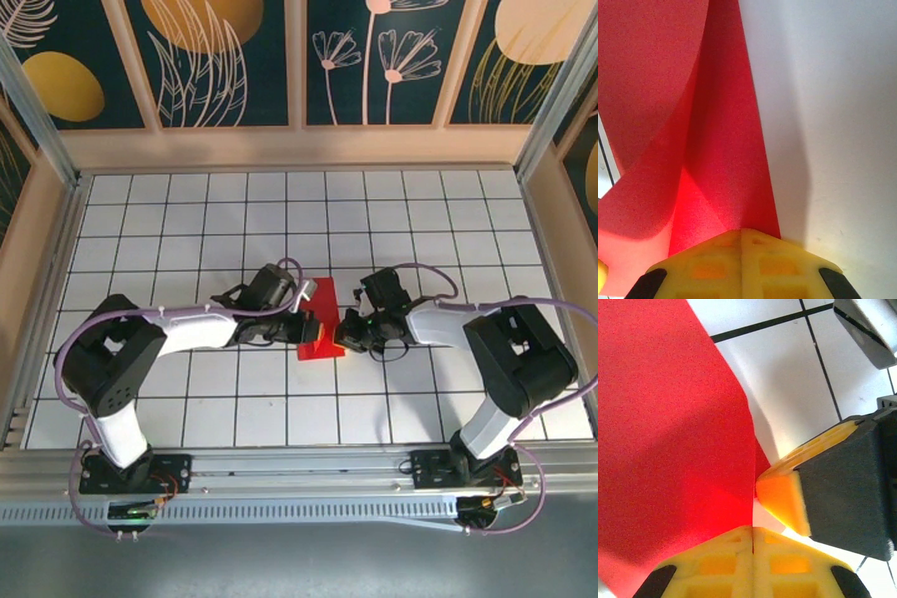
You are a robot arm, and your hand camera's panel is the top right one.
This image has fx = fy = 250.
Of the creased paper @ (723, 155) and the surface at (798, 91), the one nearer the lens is the surface at (798, 91).
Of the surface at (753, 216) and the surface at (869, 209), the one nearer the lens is the surface at (869, 209).
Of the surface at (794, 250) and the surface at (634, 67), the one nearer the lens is the surface at (794, 250).
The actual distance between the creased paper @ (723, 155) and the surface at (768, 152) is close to 18 mm.
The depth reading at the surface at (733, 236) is 82 mm.
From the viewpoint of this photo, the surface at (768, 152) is 75 mm away.
